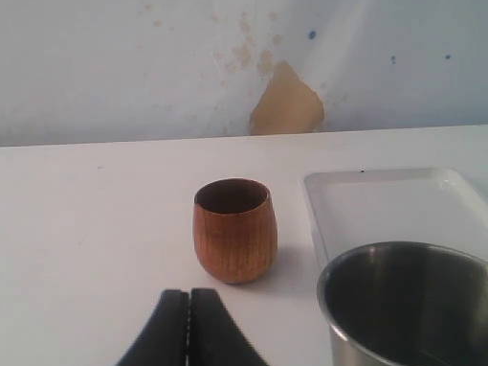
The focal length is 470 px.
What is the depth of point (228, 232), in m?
0.383
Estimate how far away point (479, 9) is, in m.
0.623
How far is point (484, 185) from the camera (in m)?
0.517
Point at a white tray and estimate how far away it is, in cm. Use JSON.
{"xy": [429, 205], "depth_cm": 49.3}
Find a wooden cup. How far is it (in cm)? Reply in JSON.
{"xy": [233, 219], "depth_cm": 37.9}
